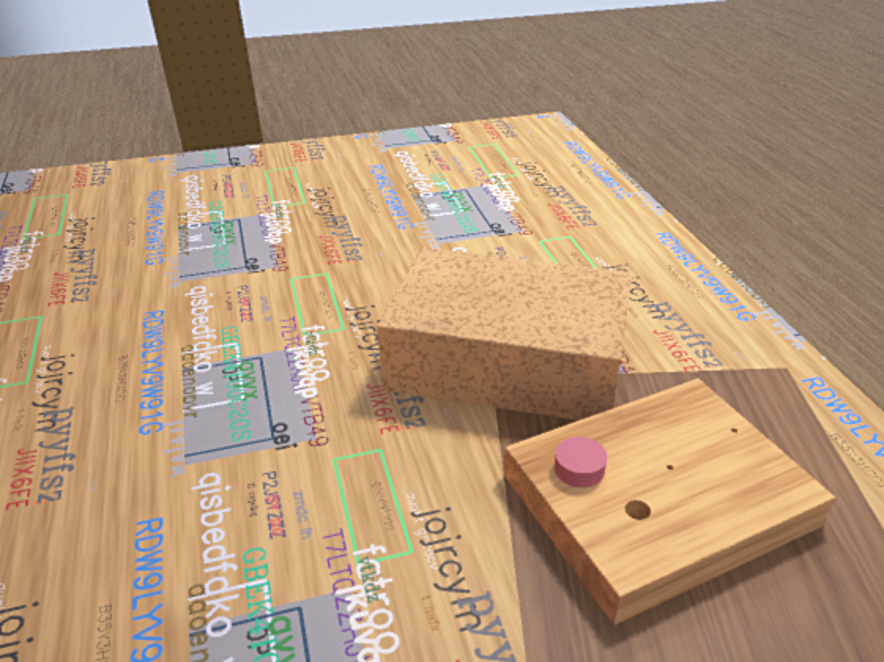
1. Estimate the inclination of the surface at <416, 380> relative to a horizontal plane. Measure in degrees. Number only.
90
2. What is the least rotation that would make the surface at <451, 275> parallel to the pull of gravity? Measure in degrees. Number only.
90
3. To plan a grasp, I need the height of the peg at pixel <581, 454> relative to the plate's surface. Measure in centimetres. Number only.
1.2
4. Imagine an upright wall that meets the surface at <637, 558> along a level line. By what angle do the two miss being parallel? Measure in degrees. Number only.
90
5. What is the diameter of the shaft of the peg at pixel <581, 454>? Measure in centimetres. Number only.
3.0
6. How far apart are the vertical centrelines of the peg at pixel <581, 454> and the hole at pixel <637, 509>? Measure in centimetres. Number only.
4.3
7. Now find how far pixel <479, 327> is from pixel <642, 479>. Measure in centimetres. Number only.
14.7
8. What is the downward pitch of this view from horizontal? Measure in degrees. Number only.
36
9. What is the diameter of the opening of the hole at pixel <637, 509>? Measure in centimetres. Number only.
1.5
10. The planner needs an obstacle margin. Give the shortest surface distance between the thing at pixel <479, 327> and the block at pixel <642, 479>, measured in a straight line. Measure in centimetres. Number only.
0.8
